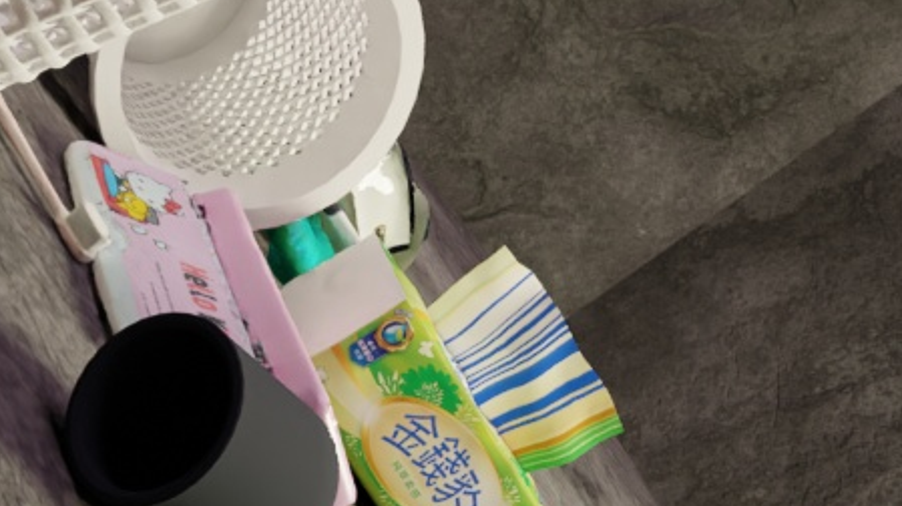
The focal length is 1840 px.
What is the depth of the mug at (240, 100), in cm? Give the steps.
Opposite edges: (251, 35), (250, 171)
Real size ≈ 9.8 cm
Apparent size = √((251 − 250)² + (171 − 35)²) = 136 px
Distance from the camera = focal length × real size ÷ apparent size = 1840 × 9.8 ÷ 136 = 132.6 cm
